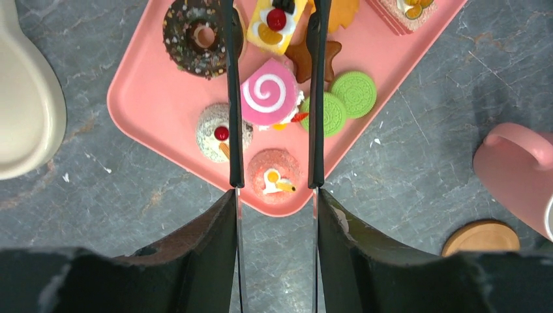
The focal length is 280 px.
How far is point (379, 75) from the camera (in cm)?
26.5
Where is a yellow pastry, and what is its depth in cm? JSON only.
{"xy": [277, 29], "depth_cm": 20.2}
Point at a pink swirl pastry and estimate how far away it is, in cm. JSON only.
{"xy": [269, 90], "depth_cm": 23.6}
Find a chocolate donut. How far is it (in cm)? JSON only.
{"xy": [192, 15], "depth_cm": 21.8}
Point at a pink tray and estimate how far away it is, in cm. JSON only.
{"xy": [160, 97], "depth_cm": 27.0}
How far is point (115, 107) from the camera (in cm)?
26.6
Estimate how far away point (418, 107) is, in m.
0.280
